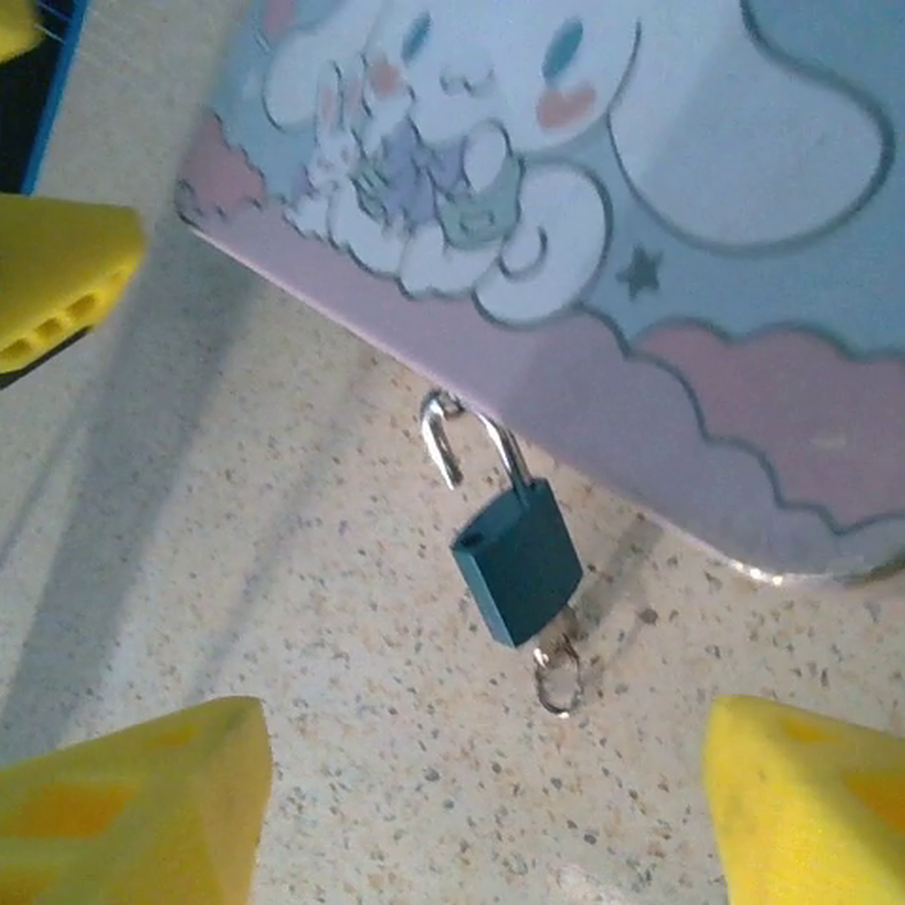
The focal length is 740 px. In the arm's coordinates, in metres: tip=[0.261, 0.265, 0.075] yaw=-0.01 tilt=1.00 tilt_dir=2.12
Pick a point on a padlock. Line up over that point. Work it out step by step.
Padlock: pixel (515, 560)
Spot straight below the gripper: (705, 725)
Gap right in the image: about -0.021 m
Gap up in the image: about 0.031 m
Image right, in the arm's axes = (cos(yaw), sin(yaw)) = (cos(-0.01), sin(-0.01)) = (1.000, -0.010)
Image up, in the arm's axes = (-sin(yaw), cos(yaw)) = (0.010, 1.000)
Move = gap right * image right + gap up * image up = -0.021 * (1.000, -0.010) + 0.031 * (0.010, 1.000) = (-0.021, 0.031) m
New position = tip + move = (0.261, 0.265) + (-0.021, 0.031) = (0.240, 0.296) m
Length of the move = sqrt((-0.021)^2 + 0.031^2) = 0.037 m
Lined up already (within 0.02 m)? 0.037 >= 0.02, so no
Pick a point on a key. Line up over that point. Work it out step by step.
Key: pixel (559, 670)
Spot straight below the gripper: (705, 725)
Gap right in the image: about -0.033 m
Gap up in the image: about 0.013 m
Image right, in the arm's axes = (cos(yaw), sin(yaw)) = (cos(-0.01), sin(-0.01)) = (1.000, -0.010)
Image up, in the arm's axes = (-sin(yaw), cos(yaw)) = (0.010, 1.000)
Move = gap right * image right + gap up * image up = -0.033 * (1.000, -0.010) + 0.013 * (0.010, 1.000) = (-0.033, 0.013) m
New position = tip + move = (0.261, 0.265) + (-0.033, 0.013) = (0.228, 0.278) m
Length of the move = sqrt((-0.033)^2 + 0.013^2) = 0.035 m
Lined up already (within 0.02 m)? 0.035 >= 0.02, so no
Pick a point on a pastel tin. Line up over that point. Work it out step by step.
Pastel tin: pixel (755, 246)
Spot straight below the gripper: (705, 725)
Gap right in the image: about 0.045 m
Gap up in the image: about 0.045 m
Image right, in the arm's axes = (cos(yaw), sin(yaw)) = (cos(-0.01), sin(-0.01)) = (1.000, -0.010)
Image up, in the arm's axes = (-sin(yaw), cos(yaw)) = (0.010, 1.000)
Move = gap right * image right + gap up * image up = 0.045 * (1.000, -0.010) + 0.045 * (0.010, 1.000) = (0.045, 0.045) m
New position = tip + move = (0.261, 0.265) + (0.045, 0.045) = (0.306, 0.310) m
Length of the move = sqrt(0.045^2 + 0.045^2) = 0.064 m
Lined up already (within 0.02 m)? 0.064 >= 0.02, so no
